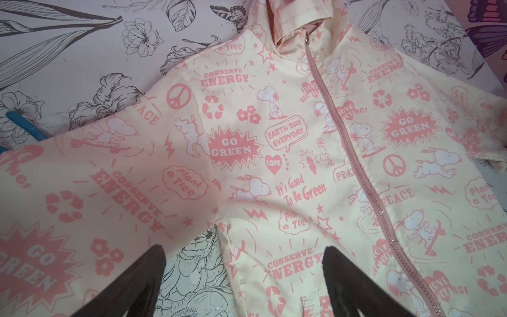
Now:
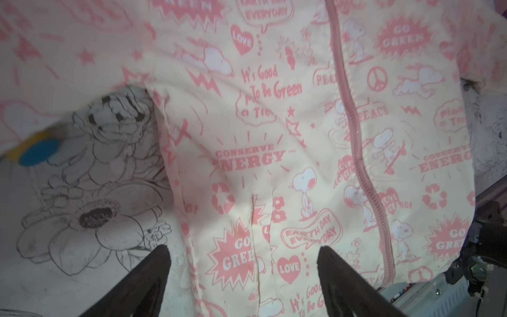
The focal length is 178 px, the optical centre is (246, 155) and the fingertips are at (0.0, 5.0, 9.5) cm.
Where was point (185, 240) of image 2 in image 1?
out of view
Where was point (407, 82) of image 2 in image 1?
[426, 164]
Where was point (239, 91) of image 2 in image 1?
[279, 211]
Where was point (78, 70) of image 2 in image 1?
[182, 231]
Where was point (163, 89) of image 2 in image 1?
[226, 221]
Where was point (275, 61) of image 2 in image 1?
[300, 171]
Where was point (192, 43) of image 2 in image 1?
[241, 179]
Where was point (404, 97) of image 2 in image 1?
[427, 178]
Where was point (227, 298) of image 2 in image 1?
out of view
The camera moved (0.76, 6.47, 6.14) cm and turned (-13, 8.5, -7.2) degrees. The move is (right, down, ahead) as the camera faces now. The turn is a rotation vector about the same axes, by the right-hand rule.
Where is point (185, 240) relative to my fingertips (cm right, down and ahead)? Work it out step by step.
Same point in image 1: out of view, so can't triangulate
Estimated depth: about 15.3 cm
Right of the camera: about -5.2 cm
Down from the camera: about 6.9 cm
From the fingertips = (right, down, depth) - fingertips = (-5.2, 6.9, 15.3) - (0.0, 5.0, 9.5) = (-5.2, 1.9, 5.8) cm
Between the fingers? no
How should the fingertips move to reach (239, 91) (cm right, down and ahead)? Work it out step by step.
Same point in image 1: (279, 211)
Lens distortion: small, but non-square pixels can throw off triangulation
Estimated depth: about 16.0 cm
Right of the camera: about -0.6 cm
Down from the camera: about -5.4 cm
From the fingertips = (right, down, depth) - fingertips = (-0.6, -5.4, 16.0) - (0.0, 5.0, 9.5) = (-0.6, -10.4, 6.5) cm
Between the fingers? no
